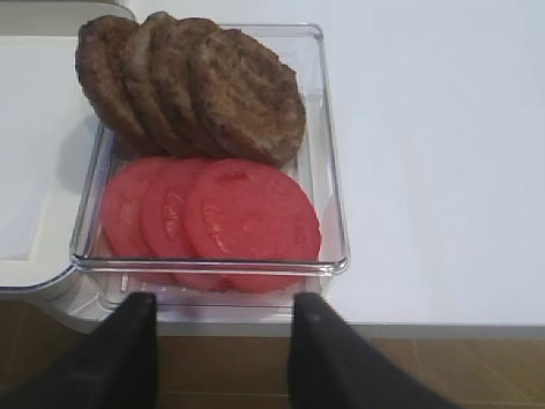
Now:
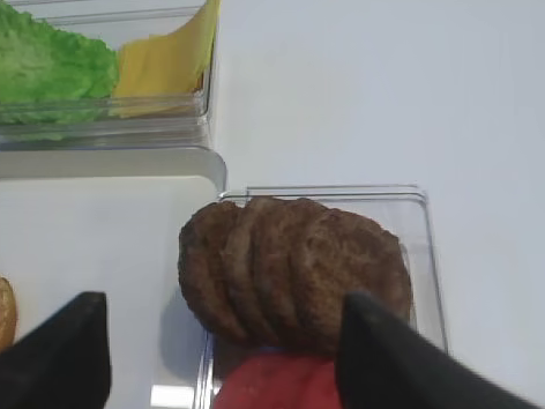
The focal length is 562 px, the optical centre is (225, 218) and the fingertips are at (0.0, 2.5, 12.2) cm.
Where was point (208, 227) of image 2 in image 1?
[109, 28]
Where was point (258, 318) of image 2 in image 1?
[154, 110]
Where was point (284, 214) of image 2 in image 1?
[185, 21]
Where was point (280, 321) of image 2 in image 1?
[176, 114]
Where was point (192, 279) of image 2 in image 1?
[88, 62]
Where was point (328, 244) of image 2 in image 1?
[226, 50]
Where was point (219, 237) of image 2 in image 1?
[120, 40]
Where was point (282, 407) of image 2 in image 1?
[174, 191]
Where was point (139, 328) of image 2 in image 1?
[36, 154]
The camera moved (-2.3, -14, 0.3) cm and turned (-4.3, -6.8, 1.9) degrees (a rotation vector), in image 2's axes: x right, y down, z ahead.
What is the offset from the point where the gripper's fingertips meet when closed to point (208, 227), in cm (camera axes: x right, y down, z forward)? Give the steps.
Same point in image 1: (109, 28)
Lens distortion: small
Corrected for the turn = (109, 28) rotated by (4.3, 6.8, -1.9) degrees = (168, -13)
Parallax in y = -13 − 227 = -240 px
Pixels from centre = -13 − 218 = -231 px
Depth = (focal length × move down − pixels from centre × move ahead) / parallax = (562 × (-14) − (-231) × 0.3) / (-240) = (-7868 − (-69.3)) / (-240) = -7798.7 / (-240) = 32.5 cm
Right of the camera = (x − centre x) × depth / focal length = (208 − 225) × 32.5 / 562 = -1.0 cm
Down from the camera = (y − centre y) × depth / focal length = (227 − 218) × 32.5 / 562 = 0.5 cm
From the fingertips = (right, down, depth) − fingertips = (-1.0, 0.5, 32.5) − (0.0, 2.5, 12.2) = (-1.0, -2.0, 20.3) cm
Would the fingertips close on that exact spot? no
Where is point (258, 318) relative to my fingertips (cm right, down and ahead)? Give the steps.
Same point in image 1: (154, 110)
Lens distortion: small
Corrected for the turn = (154, 110) rotated by (4.3, 6.8, -1.9) degrees = (216, 68)
Parallax in y = 68 − 318 = -250 px
Pixels from centre = 68 − 218 = -150 px
Depth = (focal length × move down − pixels from centre × move ahead) / parallax = (562 × (-14) − (-150) × 0.3) / (-250) = (-7868 − (-45)) / (-250) = -7823 / (-250) = 31.3 cm
Right of the camera = (x − centre x) × depth / focal length = (258 − 225) × 31.3 / 562 = 1.8 cm
Down from the camera = (y − centre y) × depth / focal length = (318 − 218) × 31.3 / 562 = 5.6 cm
From the fingertips = (right, down, depth) − fingertips = (1.8, 5.6, 31.3) − (0.0, 2.5, 12.2) = (1.8, 3.1, 19.1) cm
Would the fingertips close on that exact spot? no
